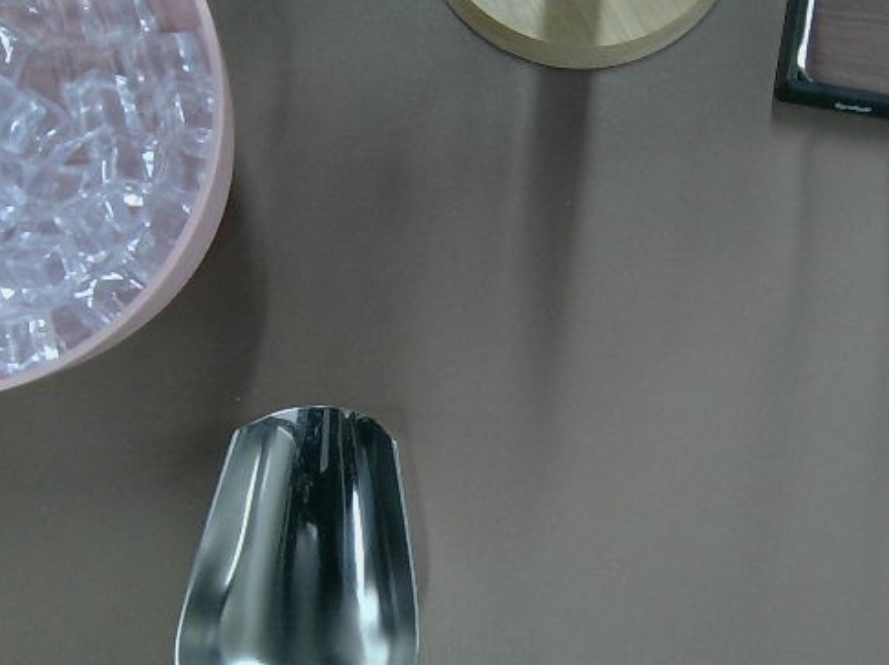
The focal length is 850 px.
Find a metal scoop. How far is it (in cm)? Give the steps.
Pixel: (297, 627)
Edges: (185, 597), (416, 654)
Size in the image = √((416 - 185)² + (654 - 597)²) = 238 px
True size ≈ 9.8 cm
Depth = focal length · true size / size in the image = 850 · 9.8 / 238 = 35.0 cm
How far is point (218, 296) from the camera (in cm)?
38.1
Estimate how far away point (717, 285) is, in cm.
38.7
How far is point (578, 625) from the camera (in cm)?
38.6
